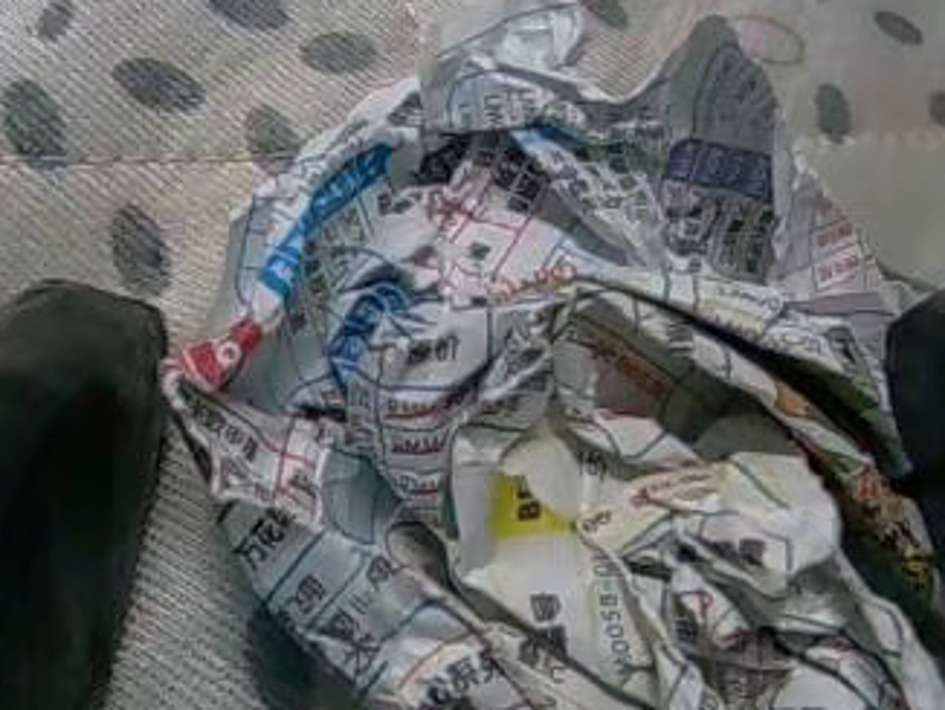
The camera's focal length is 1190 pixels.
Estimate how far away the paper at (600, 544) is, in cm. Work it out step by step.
Real span ~ 4.8 cm
Endpoints: (302, 642), (880, 453)
Span in pixels = sqrt((880 - 302)**2 + (642 - 453)**2) = 608 px
Distance from the camera = focal length * real span / span in pixels = 1190 * 4.8 / 608 = 9.4 cm
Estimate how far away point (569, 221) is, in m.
0.101
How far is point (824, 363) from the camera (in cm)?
9.3
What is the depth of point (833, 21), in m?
0.142
